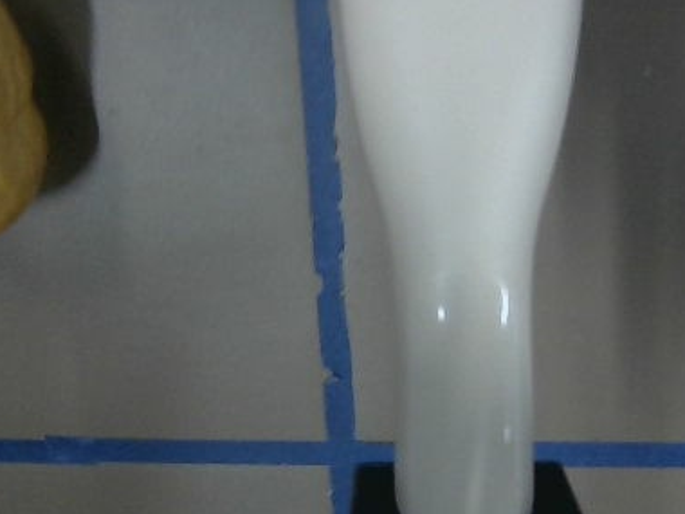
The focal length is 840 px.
### In terms of distance from the camera, does the point at [485, 222] exceed the point at [112, 159]?
a: No b: Yes
a

### Guess how far the point at [321, 408] is from the lens.
a: 85mm b: 154mm c: 501mm d: 278mm
d

### Estimate depth: the point at [65, 312].
a: 274mm b: 136mm
a

### which is deeper the point at [590, 229] or the point at [366, 431]
a: the point at [366, 431] b: the point at [590, 229]
a

### Estimate the distance from the camera to the point at [511, 109].
a: 1188mm b: 133mm c: 276mm d: 572mm
b

### Judging from the image, how far is the point at [321, 408] from the point at [112, 159]?
a: 176mm b: 103mm
b

